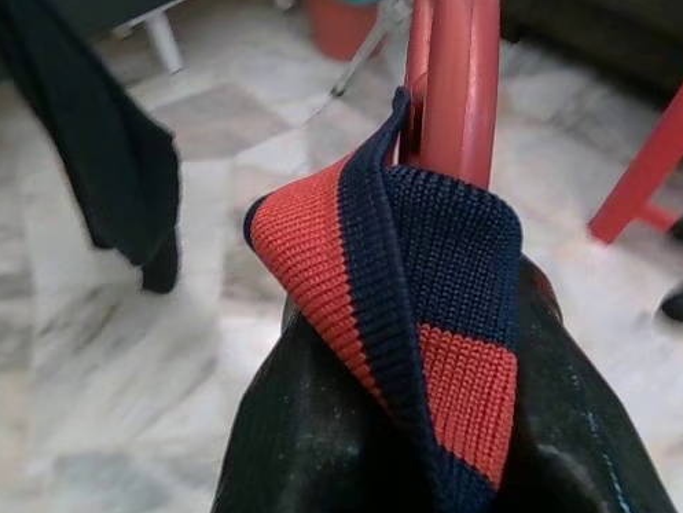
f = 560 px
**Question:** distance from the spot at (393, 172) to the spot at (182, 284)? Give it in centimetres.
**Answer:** 99.3 cm.

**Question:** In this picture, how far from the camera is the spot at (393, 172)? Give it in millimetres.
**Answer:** 61 mm.

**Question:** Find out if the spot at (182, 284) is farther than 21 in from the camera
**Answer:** Yes.

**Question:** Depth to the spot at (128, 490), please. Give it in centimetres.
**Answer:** 83.0 cm.

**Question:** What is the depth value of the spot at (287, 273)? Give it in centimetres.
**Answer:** 6.5 cm.

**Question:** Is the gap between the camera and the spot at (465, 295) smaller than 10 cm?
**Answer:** Yes.

